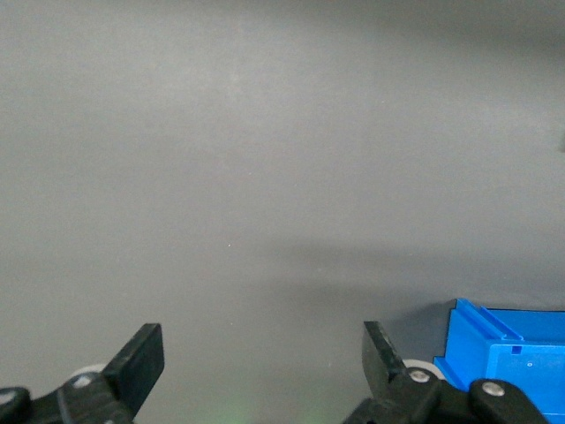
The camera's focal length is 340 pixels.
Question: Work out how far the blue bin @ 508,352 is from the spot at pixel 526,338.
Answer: ~2.4 in

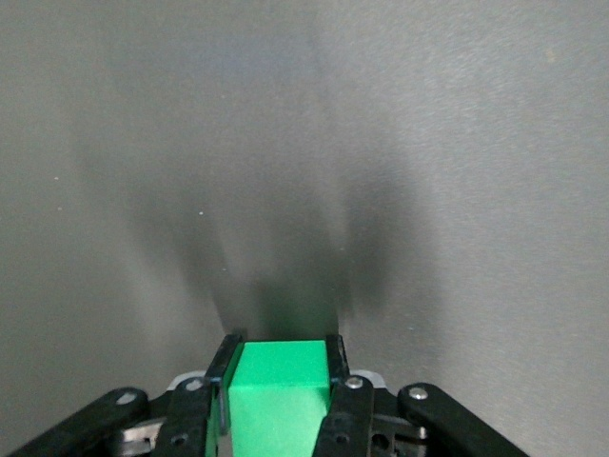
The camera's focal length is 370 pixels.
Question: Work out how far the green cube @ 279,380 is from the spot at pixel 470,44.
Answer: ~5.4 in

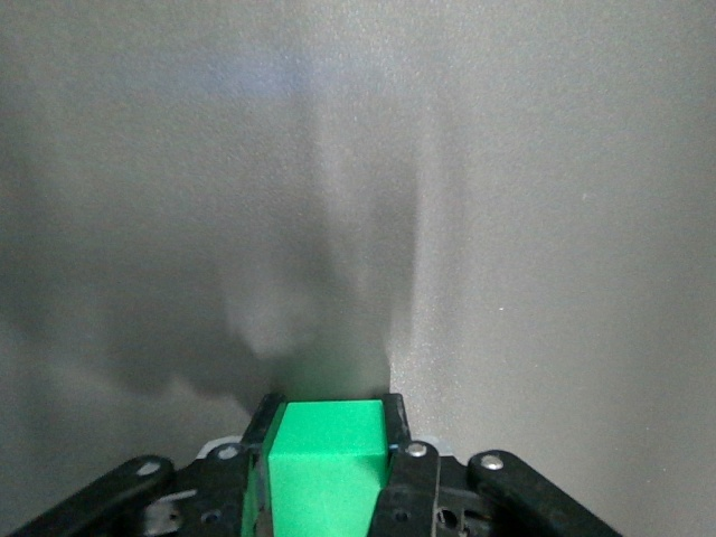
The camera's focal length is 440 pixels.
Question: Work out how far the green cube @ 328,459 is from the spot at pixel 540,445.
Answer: ~4.2 in

